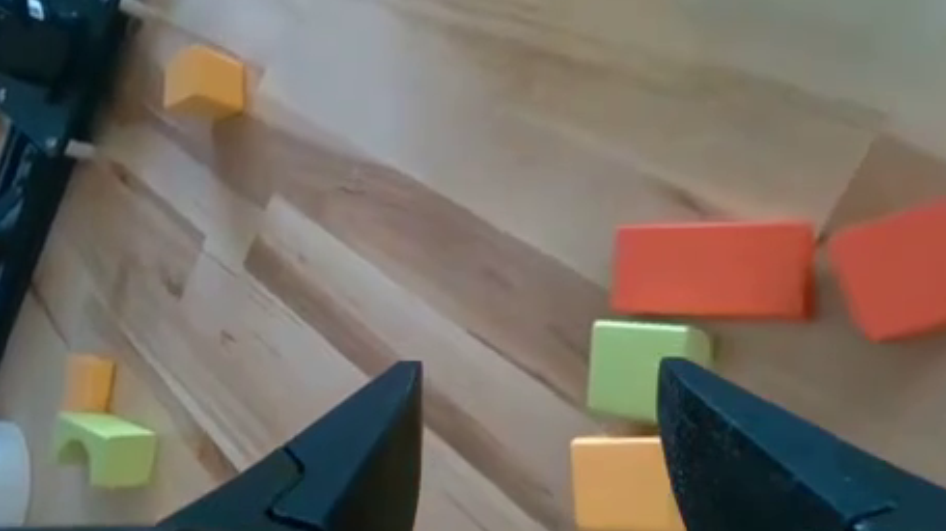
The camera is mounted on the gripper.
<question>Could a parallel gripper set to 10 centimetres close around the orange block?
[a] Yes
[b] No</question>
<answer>[a]</answer>
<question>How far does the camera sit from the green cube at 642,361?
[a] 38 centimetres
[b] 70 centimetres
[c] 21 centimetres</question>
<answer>[c]</answer>
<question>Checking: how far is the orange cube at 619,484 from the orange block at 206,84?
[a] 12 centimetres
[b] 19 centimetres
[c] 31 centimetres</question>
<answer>[c]</answer>
